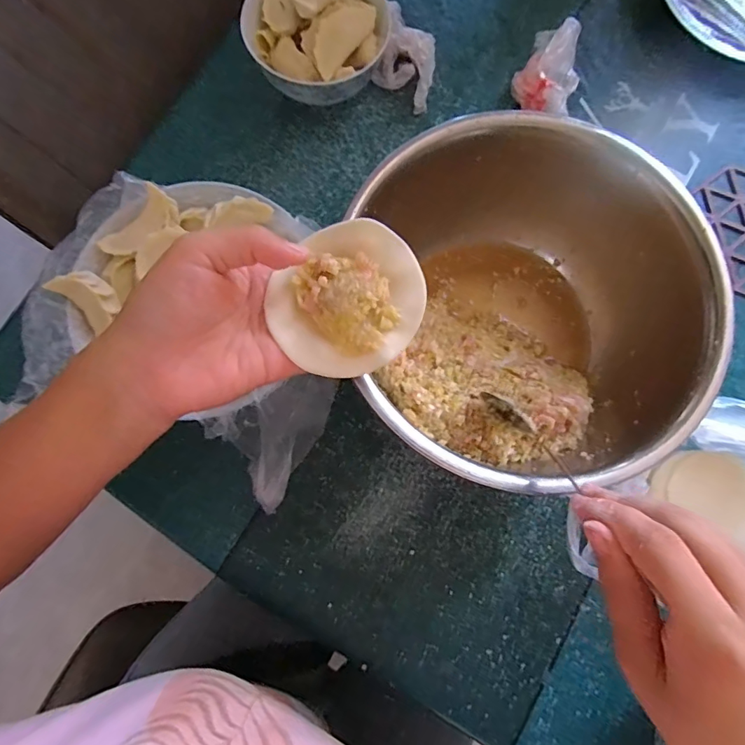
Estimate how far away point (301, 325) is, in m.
0.234
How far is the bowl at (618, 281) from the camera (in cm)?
35.0
